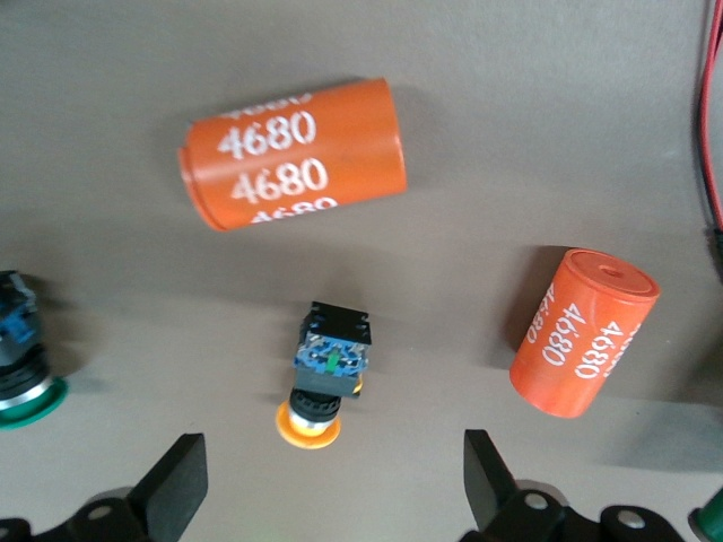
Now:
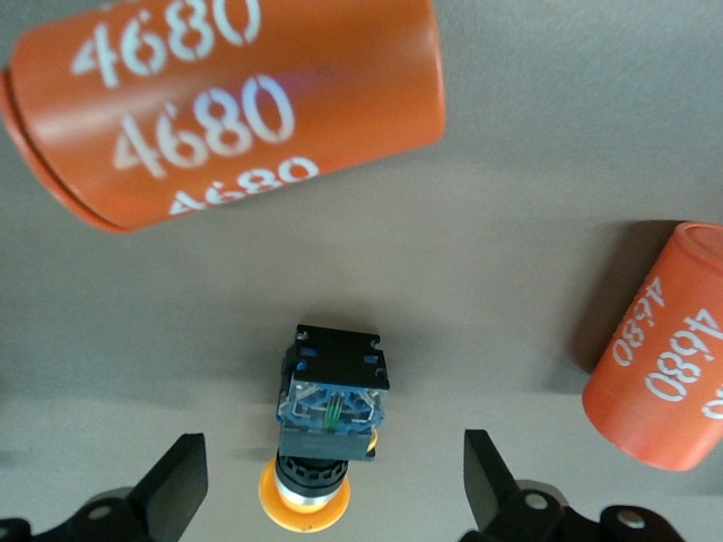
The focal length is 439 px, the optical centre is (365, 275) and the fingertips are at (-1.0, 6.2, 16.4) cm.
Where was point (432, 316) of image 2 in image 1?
[404, 301]
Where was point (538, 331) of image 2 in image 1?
[477, 316]
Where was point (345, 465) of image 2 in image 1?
[338, 401]
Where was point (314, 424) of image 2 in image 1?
[320, 366]
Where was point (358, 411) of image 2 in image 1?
[350, 359]
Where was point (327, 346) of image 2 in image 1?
[332, 314]
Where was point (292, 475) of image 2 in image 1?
[301, 405]
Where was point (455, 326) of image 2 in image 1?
[420, 311]
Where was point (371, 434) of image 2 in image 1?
[357, 378]
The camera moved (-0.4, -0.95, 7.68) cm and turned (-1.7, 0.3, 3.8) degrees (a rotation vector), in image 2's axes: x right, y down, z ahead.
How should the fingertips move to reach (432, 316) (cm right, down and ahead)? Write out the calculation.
Same point in image 1: (404, 301)
Lens distortion: small
Corrected for the turn = (404, 301) rotated by (1.7, -0.3, -3.8) degrees = (403, 285)
Parallax in y = 285 - 316 = -31 px
Pixels from centre = 285 - 275 = 10 px
Depth = (focal length · move down - pixels from centre · move ahead) / parallax = (439 · (-0.95) - 10 · 7.68) / (-31) = (-417.05 - 76.8) / (-31) = -493.85 / (-31) = 15.9 cm
Right of the camera = (x - centre x) · depth / focal length = (432 - 365) · 15.9 / 439 = 2.4 cm
Down from the camera = (y - centre y) · depth / focal length = (316 - 275) · 15.9 / 439 = 1.5 cm
Offset = (right, down, depth) - fingertips = (2.4, 1.5, 15.9) - (-1.0, 6.2, 16.4) = (3.4, -4.7, -0.5) cm
Between the fingers? no
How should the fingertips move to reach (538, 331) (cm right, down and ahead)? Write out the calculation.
Same point in image 1: (477, 316)
Lens distortion: small
Corrected for the turn = (477, 316) rotated by (1.7, -0.3, -3.8) degrees = (476, 295)
Parallax in x = 476 - 538 = -62 px
Pixels from centre = 476 - 365 = 111 px
Depth = (focal length · move right - pixels from centre · move ahead) / parallax = (439 · (-0.4) - 111 · 7.68) / (-62) = (-175.6 - 852.48) / (-62) = -1028.08 / (-62) = 16.6 cm
Right of the camera = (x - centre x) · depth / focal length = (538 - 365) · 16.6 / 439 = 6.5 cm
Down from the camera = (y - centre y) · depth / focal length = (331 - 275) · 16.6 / 439 = 2.1 cm
Offset = (right, down, depth) - fingertips = (6.5, 2.1, 16.6) - (-1.0, 6.2, 16.4) = (7.5, -4.1, 0.2) cm
Between the fingers? no
